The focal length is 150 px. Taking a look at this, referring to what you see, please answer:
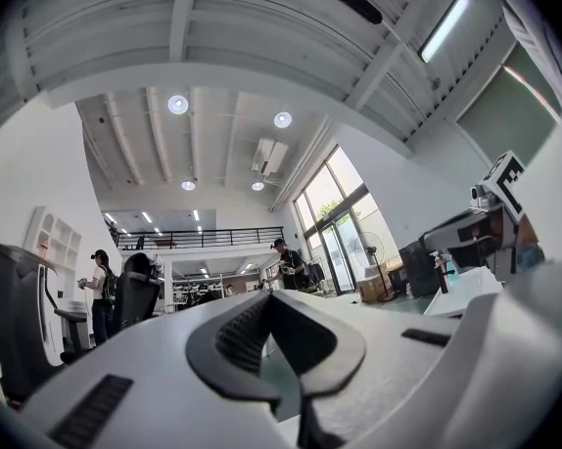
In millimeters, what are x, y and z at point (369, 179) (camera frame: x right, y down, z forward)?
(2229, -1112, 3341)

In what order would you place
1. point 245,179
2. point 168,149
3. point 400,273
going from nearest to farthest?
1. point 400,273
2. point 168,149
3. point 245,179

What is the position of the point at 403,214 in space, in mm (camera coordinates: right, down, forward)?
(2643, -194, 2697)

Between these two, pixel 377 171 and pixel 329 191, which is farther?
pixel 329 191

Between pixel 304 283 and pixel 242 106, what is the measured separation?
14.825ft

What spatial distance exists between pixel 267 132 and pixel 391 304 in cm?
535.5

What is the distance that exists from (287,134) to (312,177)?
183.2 centimetres

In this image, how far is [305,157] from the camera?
4.678 metres

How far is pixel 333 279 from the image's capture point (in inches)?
179.55

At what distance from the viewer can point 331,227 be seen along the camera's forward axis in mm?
4856

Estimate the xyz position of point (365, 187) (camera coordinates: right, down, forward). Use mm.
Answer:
(2290, -988, 3652)

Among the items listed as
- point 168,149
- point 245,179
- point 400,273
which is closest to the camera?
point 400,273

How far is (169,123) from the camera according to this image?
2967mm

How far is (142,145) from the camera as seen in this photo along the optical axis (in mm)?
2977

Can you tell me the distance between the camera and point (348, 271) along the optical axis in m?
4.204

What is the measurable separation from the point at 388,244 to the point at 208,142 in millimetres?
5850

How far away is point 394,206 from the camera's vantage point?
287.6 cm

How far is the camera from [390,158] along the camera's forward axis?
2.817m

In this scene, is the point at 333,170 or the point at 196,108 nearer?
the point at 196,108

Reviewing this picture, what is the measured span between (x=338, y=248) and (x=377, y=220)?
1.539 meters

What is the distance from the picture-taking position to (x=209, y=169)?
478.4cm

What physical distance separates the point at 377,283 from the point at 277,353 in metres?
2.489
